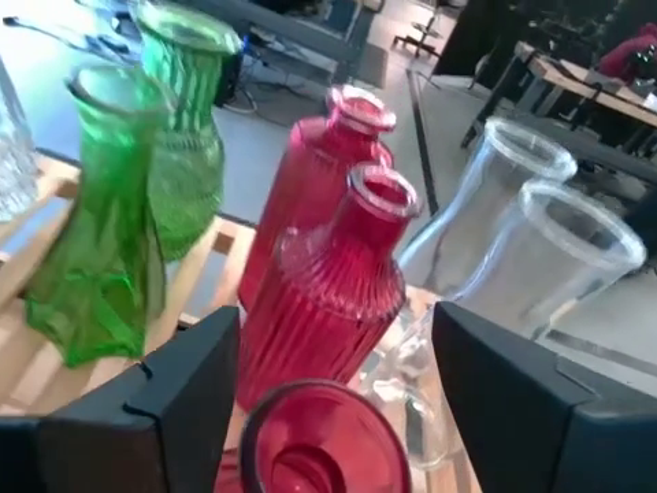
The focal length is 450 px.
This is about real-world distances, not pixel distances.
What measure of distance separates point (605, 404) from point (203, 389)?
6.0 cm

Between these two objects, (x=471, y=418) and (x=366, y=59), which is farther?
(x=366, y=59)

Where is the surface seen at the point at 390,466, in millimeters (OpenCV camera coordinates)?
(15, 55, 112)

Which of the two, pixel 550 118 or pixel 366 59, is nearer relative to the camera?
pixel 550 118

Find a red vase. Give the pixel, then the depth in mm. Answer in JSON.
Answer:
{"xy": [315, 438], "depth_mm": 111}

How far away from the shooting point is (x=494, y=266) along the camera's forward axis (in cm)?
18.0

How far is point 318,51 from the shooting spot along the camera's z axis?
283.3 cm

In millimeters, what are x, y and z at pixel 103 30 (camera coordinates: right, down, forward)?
(-1562, -1494, 2943)

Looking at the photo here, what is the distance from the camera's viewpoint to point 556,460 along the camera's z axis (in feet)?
0.212

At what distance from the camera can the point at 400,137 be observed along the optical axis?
139.52 inches

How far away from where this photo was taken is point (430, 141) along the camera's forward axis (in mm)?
3723

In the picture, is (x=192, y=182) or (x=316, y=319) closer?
(x=316, y=319)

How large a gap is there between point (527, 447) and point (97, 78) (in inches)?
6.29

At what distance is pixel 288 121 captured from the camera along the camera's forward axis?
302.4 cm

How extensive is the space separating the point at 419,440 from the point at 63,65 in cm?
291.7

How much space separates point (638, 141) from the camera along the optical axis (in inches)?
128.55

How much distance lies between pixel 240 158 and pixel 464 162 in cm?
200.2

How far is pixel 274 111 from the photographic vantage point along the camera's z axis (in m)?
3.054
